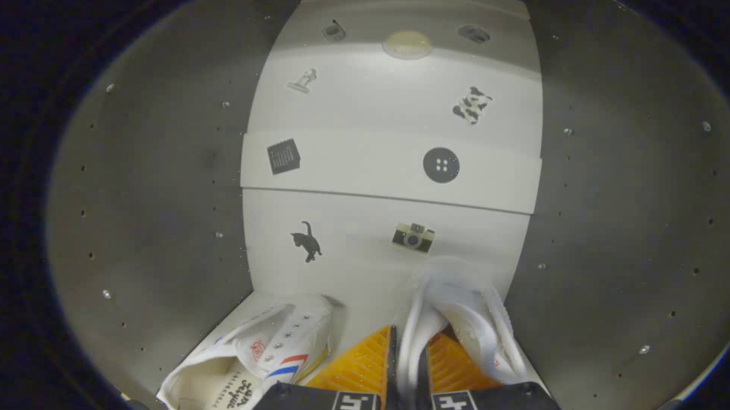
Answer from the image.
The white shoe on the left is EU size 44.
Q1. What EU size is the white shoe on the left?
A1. EU size 44

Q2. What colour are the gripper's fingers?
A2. Orange

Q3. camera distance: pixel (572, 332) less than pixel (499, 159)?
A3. Yes.

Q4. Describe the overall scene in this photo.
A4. A wide-angle view looks onto a pale, panelled surface decorated with small pictures, including a black cat and a camera, with dark grey speckled areas on both sides. White shoe-like items with printed markings sit near the bottom. Two orange gripper fingers with dark bases reach in from the bottom edge.

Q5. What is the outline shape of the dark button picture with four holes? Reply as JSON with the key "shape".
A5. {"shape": "circle"}

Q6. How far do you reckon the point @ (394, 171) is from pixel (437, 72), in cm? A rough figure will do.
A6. It's about 14 cm.

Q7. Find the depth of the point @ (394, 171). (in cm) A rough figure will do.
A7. The depth is 24 cm.

